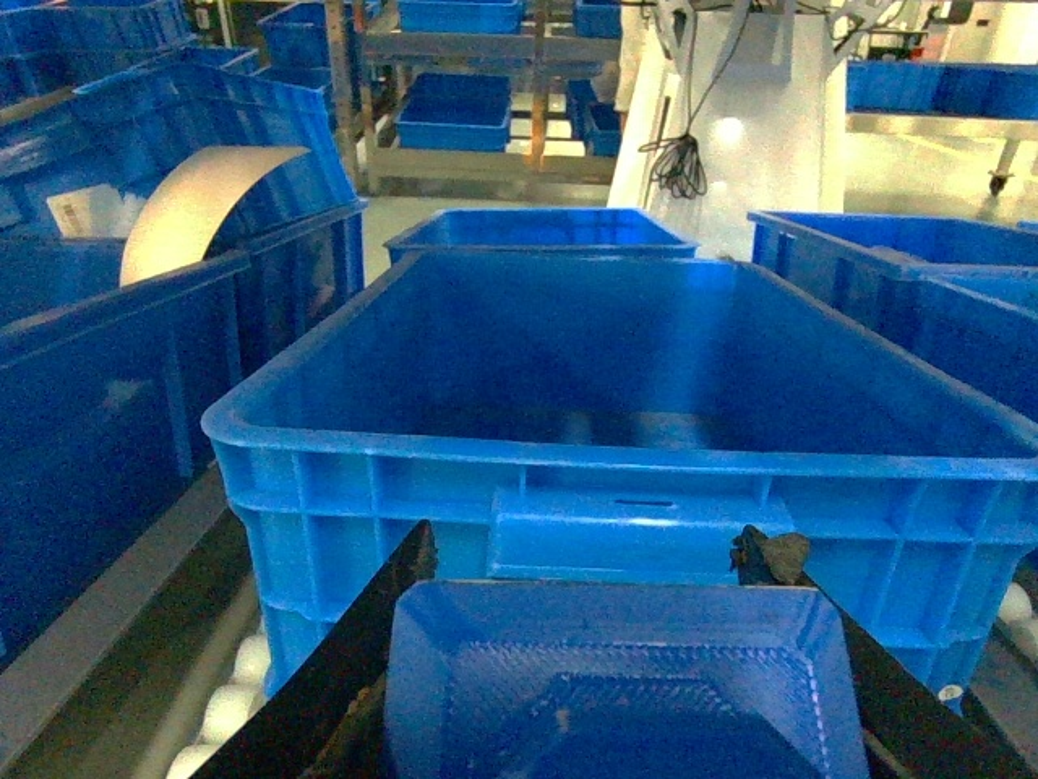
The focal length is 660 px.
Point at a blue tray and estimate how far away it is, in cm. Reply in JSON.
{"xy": [516, 680], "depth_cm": 6.0}
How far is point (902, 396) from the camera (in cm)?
33.3
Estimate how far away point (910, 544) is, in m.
0.236
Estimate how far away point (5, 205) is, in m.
0.624
